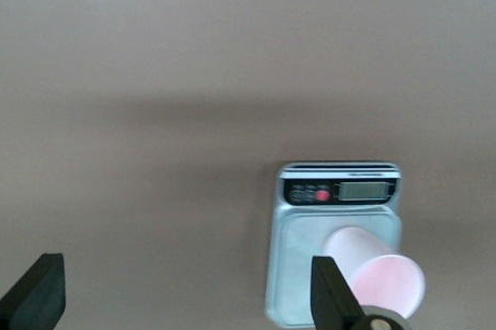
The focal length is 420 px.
How far is the pink cup displaced vertically from the end effector's aim, in the end effector frame? Give it in inches. No need to be exact.
5 down
On which side, left or right, of the fingers is the pink cup?
right
Compute the distance along the gripper's forward axis from the finger tips to the pink cup. Give it in inches. No need to be exact.
9
